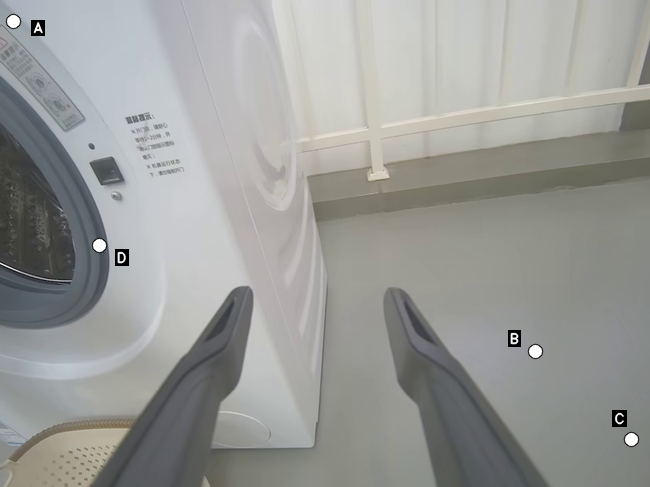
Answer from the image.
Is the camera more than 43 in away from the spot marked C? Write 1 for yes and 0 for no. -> 0
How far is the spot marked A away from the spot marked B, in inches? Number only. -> 31.0
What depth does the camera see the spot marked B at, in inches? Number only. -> 23.4
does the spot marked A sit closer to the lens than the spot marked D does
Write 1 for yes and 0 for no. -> 1
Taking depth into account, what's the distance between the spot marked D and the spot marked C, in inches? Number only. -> 28.5
